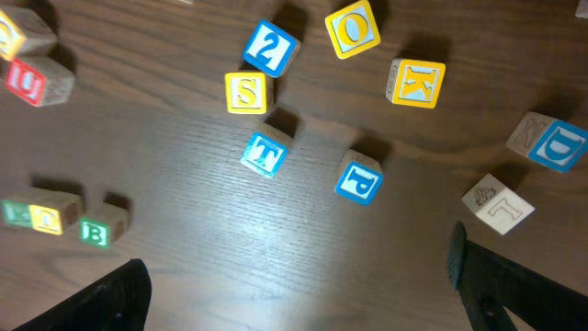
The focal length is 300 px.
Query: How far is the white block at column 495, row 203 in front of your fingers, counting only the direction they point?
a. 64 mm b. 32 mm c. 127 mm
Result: c
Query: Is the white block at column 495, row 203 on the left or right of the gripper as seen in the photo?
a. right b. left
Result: a
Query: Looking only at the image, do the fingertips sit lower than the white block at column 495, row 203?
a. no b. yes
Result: b
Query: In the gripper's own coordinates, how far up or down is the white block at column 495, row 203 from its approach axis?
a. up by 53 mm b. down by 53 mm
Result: b
